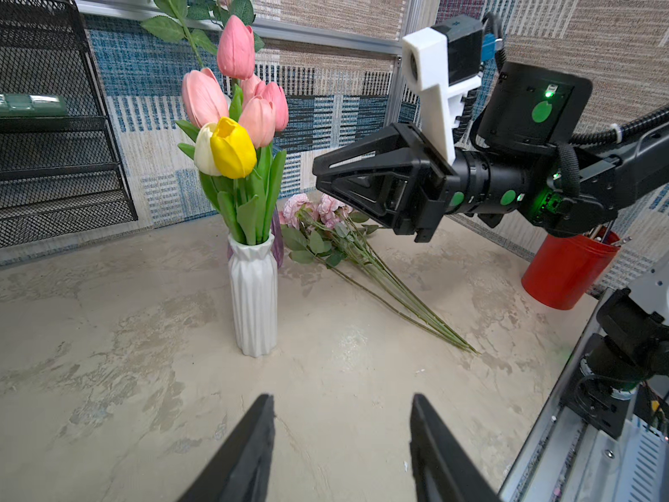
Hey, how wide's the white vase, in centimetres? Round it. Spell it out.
five centimetres
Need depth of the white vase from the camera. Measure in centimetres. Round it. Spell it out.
thirty-three centimetres
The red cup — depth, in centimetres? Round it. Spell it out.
fifty-five centimetres
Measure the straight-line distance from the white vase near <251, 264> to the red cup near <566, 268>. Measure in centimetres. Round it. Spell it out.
fifty-eight centimetres
